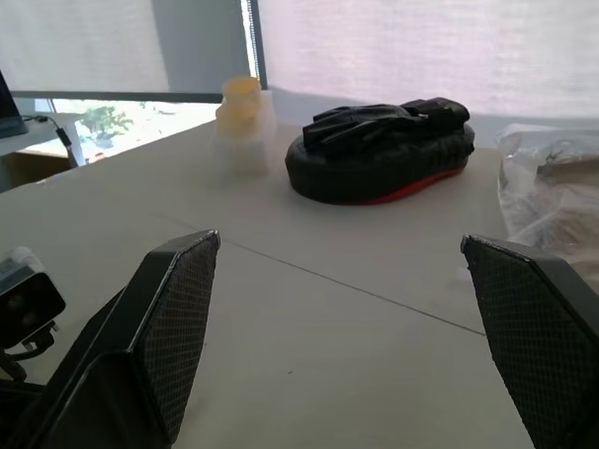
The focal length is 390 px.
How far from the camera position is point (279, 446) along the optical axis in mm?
203

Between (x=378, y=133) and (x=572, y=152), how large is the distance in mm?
191

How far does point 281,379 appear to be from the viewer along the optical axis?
0.240m

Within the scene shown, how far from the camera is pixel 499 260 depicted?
8.4cm

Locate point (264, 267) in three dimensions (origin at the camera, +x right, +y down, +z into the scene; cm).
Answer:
(-3.1, 3.9, 35.0)

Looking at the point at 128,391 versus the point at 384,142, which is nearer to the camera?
the point at 128,391

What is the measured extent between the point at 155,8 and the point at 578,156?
103.2 cm

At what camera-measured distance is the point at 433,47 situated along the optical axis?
739mm

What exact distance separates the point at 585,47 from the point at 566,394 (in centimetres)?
74.0

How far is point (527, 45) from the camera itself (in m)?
0.653

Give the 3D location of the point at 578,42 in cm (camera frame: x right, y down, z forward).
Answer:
(43.3, -28.3, 61.1)

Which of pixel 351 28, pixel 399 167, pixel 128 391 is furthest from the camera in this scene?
pixel 351 28

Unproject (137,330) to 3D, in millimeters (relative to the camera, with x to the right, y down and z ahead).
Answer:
(-25, 17, 60)

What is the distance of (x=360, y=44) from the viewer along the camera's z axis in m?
0.817

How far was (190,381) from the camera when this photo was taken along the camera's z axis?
0.076m

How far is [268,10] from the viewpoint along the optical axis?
0.893m

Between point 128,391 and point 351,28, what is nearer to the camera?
point 128,391

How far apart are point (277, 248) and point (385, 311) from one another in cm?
13.0

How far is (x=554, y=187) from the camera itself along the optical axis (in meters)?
0.331

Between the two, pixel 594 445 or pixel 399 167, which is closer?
pixel 594 445

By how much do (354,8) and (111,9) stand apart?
71.4 cm

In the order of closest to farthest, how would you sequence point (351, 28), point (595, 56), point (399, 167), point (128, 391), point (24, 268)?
point (128, 391) < point (24, 268) < point (399, 167) < point (595, 56) < point (351, 28)

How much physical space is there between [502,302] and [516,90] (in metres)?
0.738
